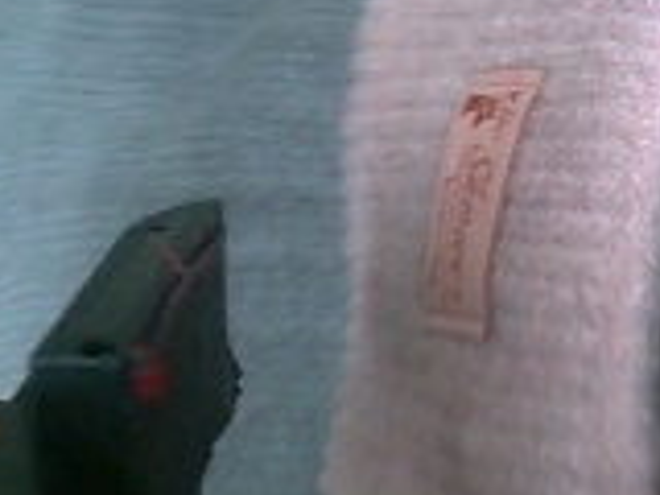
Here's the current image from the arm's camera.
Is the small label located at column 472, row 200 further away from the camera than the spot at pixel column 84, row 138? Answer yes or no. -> No
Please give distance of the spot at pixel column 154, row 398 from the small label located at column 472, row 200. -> Around 2.2 inches.
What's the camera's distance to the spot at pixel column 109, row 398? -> Its depth is about 2.9 inches.
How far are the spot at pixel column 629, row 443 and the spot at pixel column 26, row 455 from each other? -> They're about 2.3 inches apart.
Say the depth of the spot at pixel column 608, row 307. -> 3.6 inches, roughly.
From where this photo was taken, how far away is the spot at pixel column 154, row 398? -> Maybe 3.0 inches.
